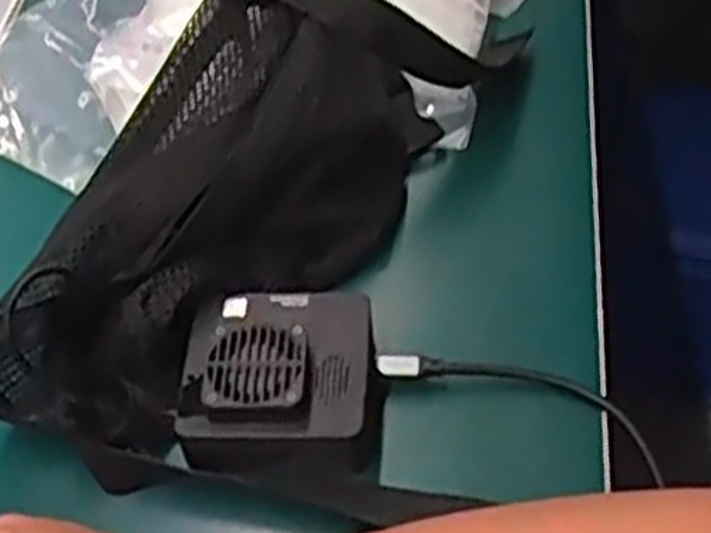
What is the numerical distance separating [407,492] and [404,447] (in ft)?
0.066

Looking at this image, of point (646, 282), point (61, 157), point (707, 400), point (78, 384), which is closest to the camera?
point (78, 384)

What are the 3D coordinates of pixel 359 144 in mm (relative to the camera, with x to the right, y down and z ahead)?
(2, -58, 506)

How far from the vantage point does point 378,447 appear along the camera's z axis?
0.447m

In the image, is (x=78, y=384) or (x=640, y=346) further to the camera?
(x=640, y=346)

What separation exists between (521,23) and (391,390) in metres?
0.226

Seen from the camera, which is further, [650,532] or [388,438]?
[388,438]

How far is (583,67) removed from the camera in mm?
553

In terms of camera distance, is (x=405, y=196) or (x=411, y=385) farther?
(x=405, y=196)

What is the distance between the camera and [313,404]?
0.433 metres

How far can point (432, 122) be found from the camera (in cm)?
54.0

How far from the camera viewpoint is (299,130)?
48.4cm

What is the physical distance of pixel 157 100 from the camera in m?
0.497

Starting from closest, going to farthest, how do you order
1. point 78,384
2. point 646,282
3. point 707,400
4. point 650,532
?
point 650,532, point 78,384, point 646,282, point 707,400

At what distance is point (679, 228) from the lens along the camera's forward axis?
973 millimetres

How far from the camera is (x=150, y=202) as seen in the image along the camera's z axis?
44.2 cm

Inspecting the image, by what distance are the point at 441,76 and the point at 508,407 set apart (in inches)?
6.57

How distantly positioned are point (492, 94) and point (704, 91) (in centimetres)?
31.3

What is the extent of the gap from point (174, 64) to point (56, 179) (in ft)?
0.307

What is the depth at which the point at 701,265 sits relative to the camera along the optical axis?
1.006 m

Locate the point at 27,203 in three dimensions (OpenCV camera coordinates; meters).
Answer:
(-0.163, -0.031, 0.539)

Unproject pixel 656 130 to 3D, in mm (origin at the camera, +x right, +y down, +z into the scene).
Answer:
(246, -112, 862)

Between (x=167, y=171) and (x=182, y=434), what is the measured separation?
10.8cm
